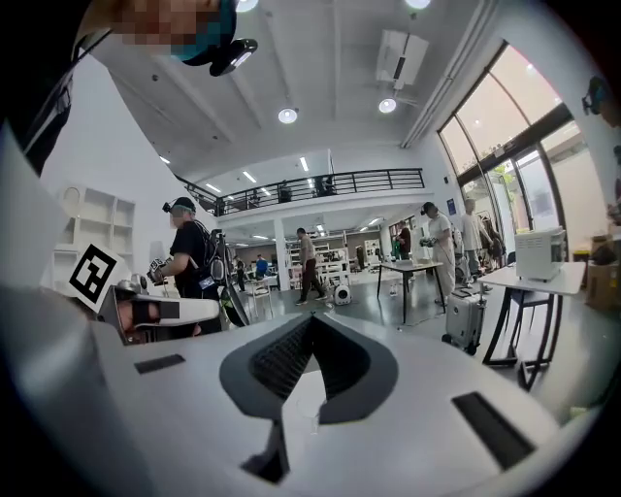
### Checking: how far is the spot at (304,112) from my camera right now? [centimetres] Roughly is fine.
From where the picture was taken, the spot at (304,112) is about 420 centimetres away.

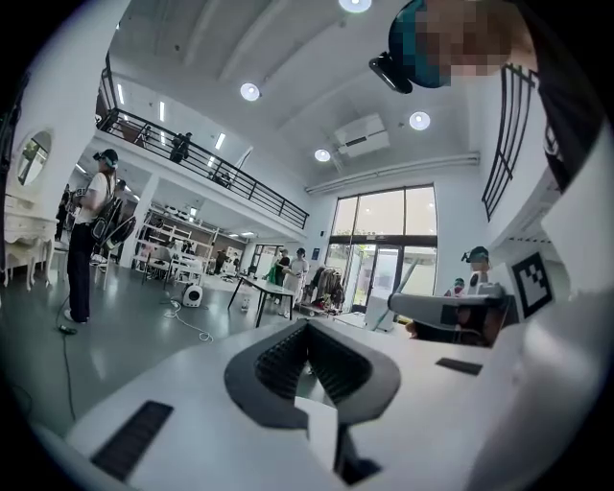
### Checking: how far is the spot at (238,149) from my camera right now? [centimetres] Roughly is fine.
From where the picture was taken, the spot at (238,149) is about 517 centimetres away.

